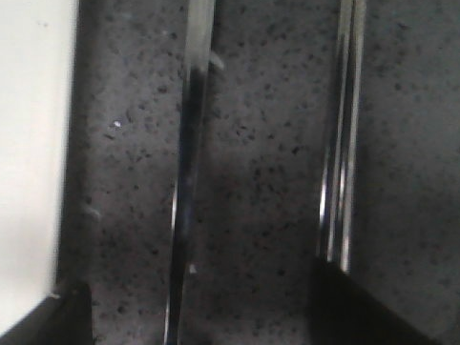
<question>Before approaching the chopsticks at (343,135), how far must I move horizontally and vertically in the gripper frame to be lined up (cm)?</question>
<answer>Right: 4.5 cm and up: 3.0 cm.</answer>
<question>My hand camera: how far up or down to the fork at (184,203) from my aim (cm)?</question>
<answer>Up: 1.0 cm.</answer>
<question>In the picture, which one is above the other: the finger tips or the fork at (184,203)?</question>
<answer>The fork at (184,203).</answer>
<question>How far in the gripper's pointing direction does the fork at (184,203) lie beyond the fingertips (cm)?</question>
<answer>4.5 cm.</answer>
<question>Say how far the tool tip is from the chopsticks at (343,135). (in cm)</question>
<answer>7.7 cm.</answer>
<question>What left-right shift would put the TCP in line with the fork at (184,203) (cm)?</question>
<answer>Left: 0.7 cm.</answer>
